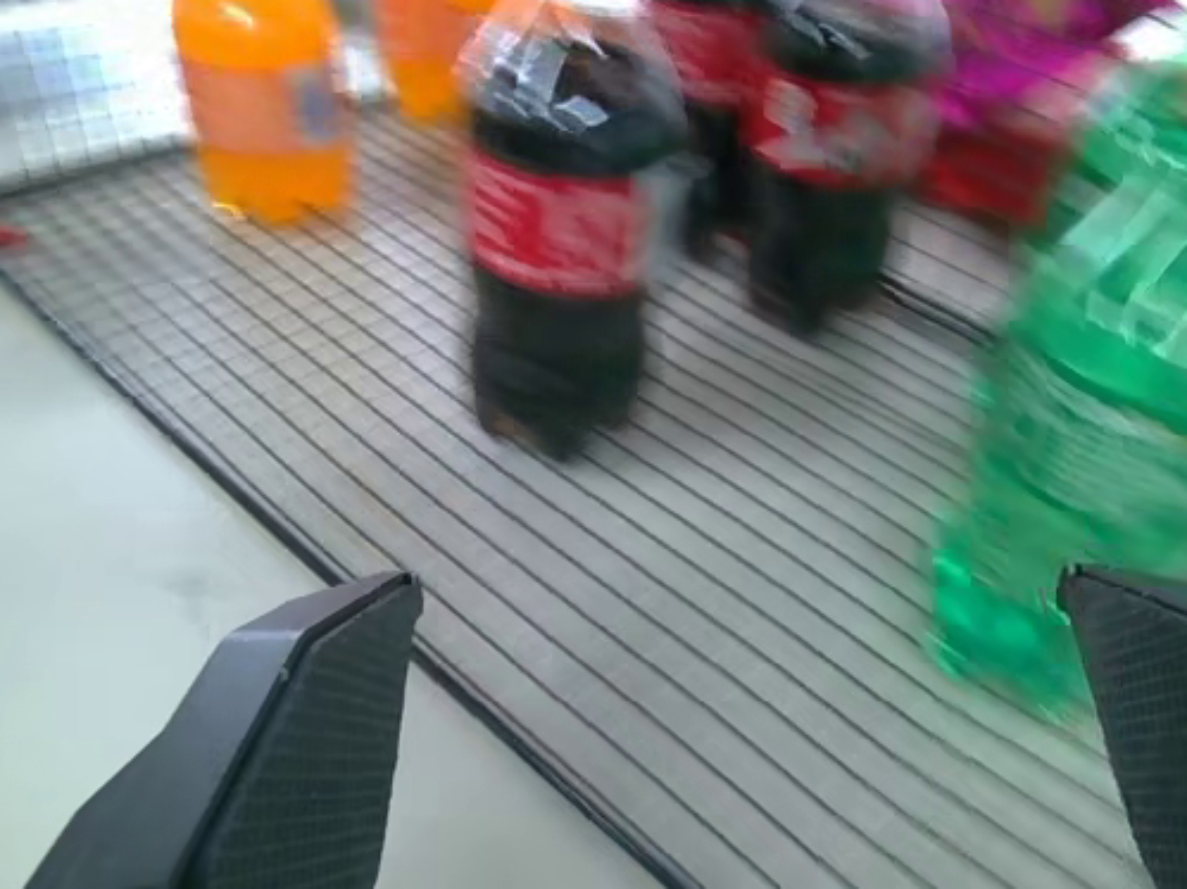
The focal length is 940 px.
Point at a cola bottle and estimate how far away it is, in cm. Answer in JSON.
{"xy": [579, 127], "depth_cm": 24.6}
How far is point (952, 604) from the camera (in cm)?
25.0
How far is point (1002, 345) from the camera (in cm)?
21.0
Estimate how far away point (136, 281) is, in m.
0.369
